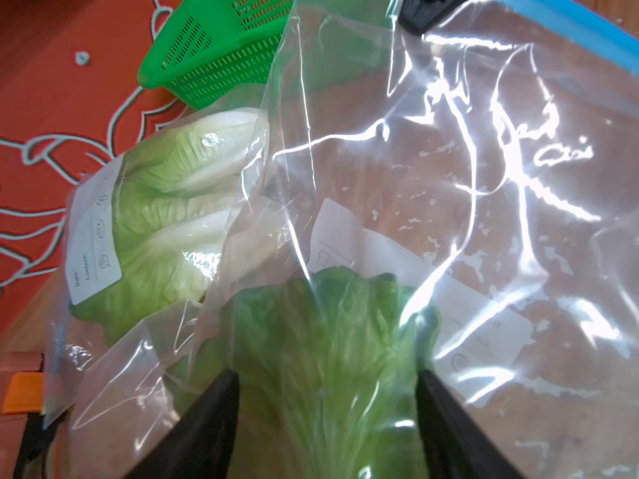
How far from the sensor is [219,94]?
364mm

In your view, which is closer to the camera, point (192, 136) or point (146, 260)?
point (146, 260)

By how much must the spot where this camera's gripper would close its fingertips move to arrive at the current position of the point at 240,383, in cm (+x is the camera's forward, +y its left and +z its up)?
(1.3, 3.5, -0.6)

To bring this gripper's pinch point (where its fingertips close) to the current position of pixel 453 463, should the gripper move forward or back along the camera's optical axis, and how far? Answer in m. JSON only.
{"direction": "back", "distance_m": 0.027}

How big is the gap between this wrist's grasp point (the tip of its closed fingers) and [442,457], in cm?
3.9

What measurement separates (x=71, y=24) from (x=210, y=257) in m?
0.447

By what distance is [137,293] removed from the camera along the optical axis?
0.667ft

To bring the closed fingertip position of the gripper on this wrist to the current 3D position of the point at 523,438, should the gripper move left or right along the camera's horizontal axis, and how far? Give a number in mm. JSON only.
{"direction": "right", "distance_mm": 106}

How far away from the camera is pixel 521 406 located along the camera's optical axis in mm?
149

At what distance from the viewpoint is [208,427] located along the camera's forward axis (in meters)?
0.076

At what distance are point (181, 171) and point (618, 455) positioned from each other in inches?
12.68

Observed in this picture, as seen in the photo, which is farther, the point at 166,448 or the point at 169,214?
the point at 169,214

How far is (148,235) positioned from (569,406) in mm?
286

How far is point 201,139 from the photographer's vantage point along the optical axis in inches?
9.23

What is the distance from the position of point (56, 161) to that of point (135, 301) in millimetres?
376

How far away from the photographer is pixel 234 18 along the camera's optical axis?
1.585ft

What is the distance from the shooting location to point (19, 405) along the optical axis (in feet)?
0.812

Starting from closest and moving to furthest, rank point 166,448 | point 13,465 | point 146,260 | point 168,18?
point 166,448
point 146,260
point 13,465
point 168,18

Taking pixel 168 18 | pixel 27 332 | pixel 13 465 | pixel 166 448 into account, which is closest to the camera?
pixel 166 448

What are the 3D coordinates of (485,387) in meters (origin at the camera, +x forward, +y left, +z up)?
(0.159, -0.099, -0.082)

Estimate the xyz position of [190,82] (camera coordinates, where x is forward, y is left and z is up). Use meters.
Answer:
(0.342, 0.163, 0.188)

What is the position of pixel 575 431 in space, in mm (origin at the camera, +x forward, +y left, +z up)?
(137, -133, -93)

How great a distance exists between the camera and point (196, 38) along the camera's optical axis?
453mm

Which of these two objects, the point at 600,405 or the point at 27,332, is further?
the point at 27,332

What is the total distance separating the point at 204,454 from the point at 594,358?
19.6 cm

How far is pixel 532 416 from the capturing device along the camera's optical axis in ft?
0.479

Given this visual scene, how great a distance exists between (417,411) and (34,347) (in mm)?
489
